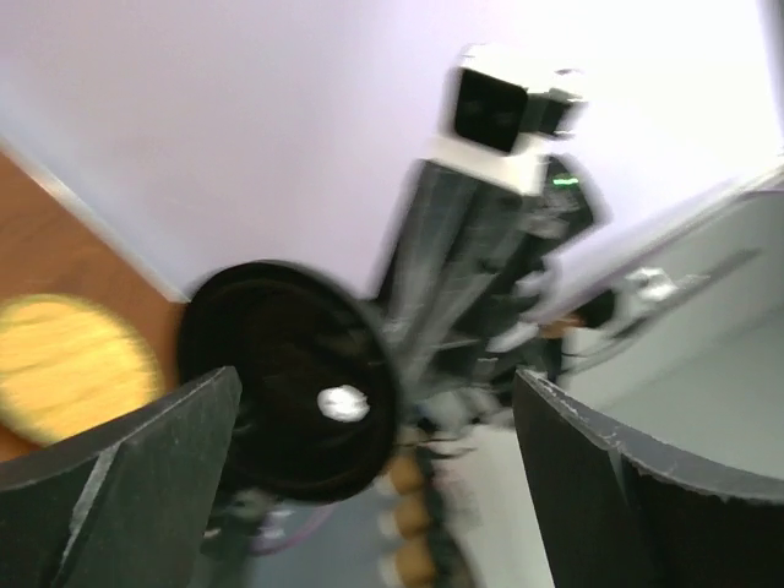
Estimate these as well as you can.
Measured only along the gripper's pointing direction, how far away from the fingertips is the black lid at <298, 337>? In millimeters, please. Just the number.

22

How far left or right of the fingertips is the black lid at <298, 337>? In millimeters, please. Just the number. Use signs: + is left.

+28

